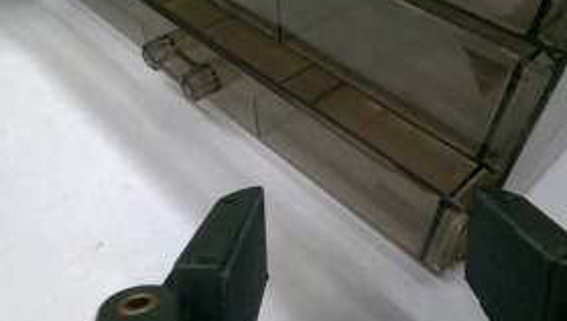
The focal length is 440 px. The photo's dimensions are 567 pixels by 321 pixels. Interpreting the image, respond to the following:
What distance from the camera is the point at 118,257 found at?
13.6cm

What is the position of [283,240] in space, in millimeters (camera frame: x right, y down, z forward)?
(0, 25, 137)

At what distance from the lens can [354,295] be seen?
123 mm

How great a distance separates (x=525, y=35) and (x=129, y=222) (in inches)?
4.79

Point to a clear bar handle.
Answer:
(181,68)

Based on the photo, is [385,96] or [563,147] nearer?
[385,96]

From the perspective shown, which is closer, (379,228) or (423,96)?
(423,96)

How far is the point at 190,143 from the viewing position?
167 mm

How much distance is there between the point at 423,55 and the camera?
10.0 centimetres

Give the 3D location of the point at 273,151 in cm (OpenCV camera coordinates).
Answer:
(-0.3, -0.3, 16.2)

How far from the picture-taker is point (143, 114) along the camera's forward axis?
7.04 inches

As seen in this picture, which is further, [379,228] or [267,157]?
[267,157]

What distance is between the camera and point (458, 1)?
0.09 m

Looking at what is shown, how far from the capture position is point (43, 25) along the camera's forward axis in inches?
8.84

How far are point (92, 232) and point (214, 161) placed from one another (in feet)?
0.15

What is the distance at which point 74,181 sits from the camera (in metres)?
0.16

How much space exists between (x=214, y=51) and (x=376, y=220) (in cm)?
7.7

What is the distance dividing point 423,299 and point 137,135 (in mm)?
117
